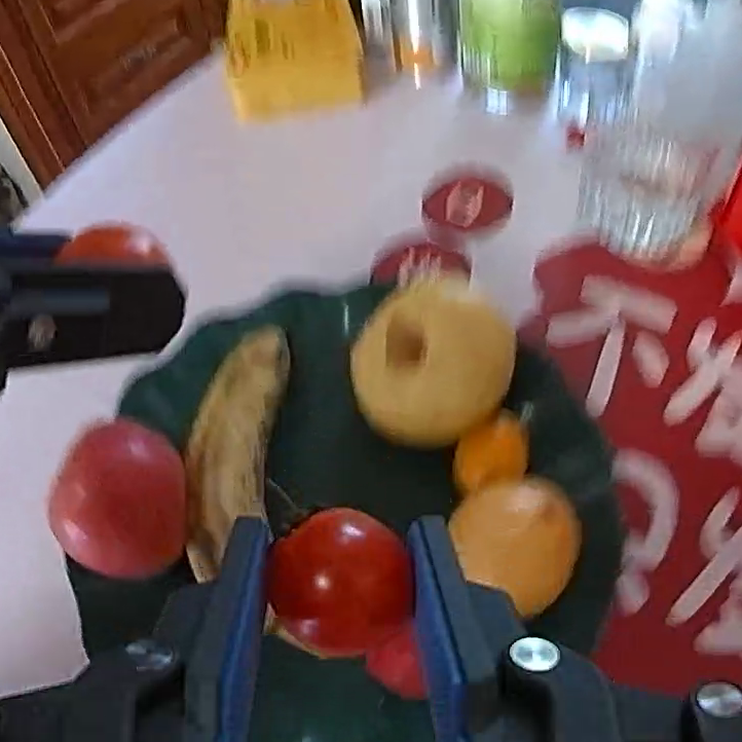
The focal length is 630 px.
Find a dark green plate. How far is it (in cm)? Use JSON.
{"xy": [332, 737], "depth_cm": 21.6}
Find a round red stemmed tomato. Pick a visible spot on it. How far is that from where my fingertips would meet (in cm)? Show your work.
Where the fingertips would meet: pixel (343, 544), depth ≈ 12.9 cm
Round red stemmed tomato: pixel (337, 580), depth ≈ 10.1 cm
Ahead = object depth − fingertip depth = 10.1 − 12.9 = -2.8 cm
Right of the fingertips ≈ -0.1 cm
Down from the fingertips ≈ -0.2 cm
Distance = √(ahead² + right² + down²) = √((-2.8)² + (-0.1)² + (-0.2)²) = 2.8 cm
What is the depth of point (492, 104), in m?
0.429
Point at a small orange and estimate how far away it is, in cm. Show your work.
Location: (491, 454)
Opposite edges: (454, 463), (527, 439)
Apparent size = √((527 − 454)² + (463 − 439)²) = 77 px
Real size ≈ 3.3 cm
Depth = focal length × real size ÷ apparent size = 630 × 3.3 ÷ 77 = 27.0 cm
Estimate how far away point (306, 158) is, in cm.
42.4
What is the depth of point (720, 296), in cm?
31.7
